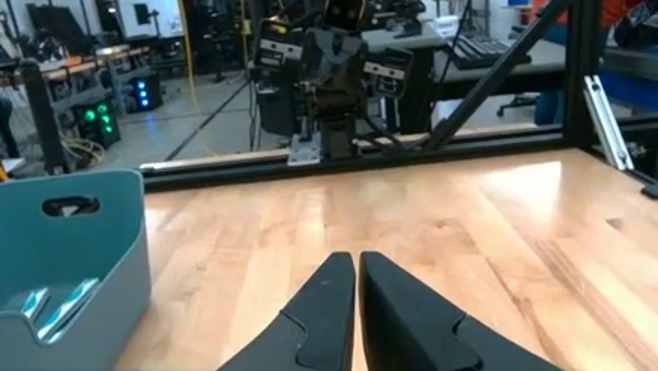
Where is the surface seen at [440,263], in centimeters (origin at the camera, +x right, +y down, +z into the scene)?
(10.7, 7.5, 47.1)

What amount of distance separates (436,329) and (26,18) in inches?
206.13

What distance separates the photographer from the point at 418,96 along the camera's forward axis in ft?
3.645

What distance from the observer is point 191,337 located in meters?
0.398

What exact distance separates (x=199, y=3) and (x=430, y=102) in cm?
376.2

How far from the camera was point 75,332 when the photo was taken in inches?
11.74

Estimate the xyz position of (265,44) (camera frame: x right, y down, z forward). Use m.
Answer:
(-0.074, -0.163, 0.566)

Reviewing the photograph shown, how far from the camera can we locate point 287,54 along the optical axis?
1.875ft

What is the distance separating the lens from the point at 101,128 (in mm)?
3908

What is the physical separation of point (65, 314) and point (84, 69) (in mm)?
3930

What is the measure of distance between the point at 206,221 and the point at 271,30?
257mm

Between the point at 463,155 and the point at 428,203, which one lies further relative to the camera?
the point at 463,155

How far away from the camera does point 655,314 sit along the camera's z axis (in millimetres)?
364

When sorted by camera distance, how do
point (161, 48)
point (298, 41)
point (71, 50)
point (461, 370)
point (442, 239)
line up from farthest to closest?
point (161, 48)
point (71, 50)
point (298, 41)
point (442, 239)
point (461, 370)

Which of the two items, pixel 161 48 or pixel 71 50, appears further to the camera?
pixel 161 48

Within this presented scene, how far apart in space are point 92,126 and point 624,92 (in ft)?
12.004

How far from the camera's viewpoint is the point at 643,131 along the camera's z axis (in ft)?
2.407

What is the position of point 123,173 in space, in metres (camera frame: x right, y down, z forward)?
(-0.193, -0.011, 0.450)

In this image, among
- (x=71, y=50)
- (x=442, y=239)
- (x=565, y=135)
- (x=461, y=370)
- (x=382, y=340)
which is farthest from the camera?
(x=71, y=50)

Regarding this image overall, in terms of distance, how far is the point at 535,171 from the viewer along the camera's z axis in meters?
0.671

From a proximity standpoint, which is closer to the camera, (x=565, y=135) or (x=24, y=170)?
(x=565, y=135)

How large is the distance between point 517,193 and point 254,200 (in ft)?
1.148

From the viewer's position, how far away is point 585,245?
472 mm
